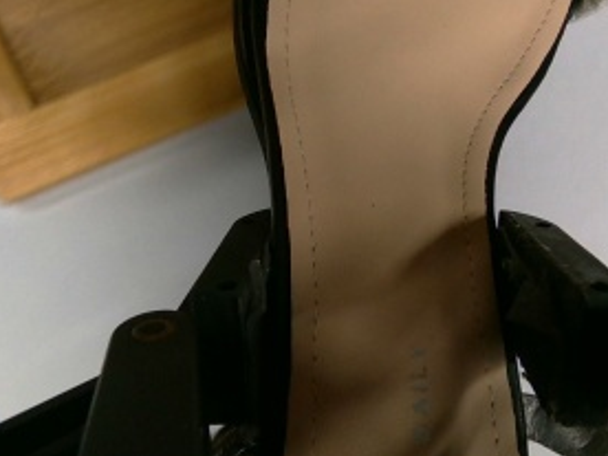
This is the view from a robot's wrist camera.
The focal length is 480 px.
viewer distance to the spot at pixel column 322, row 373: 8.7 cm.
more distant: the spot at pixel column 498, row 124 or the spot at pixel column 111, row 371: The spot at pixel column 498, row 124.
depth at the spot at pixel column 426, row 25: 8.8 cm.
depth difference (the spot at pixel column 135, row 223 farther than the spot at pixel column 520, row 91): 6.0 cm.
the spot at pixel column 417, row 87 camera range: 9.0 cm.
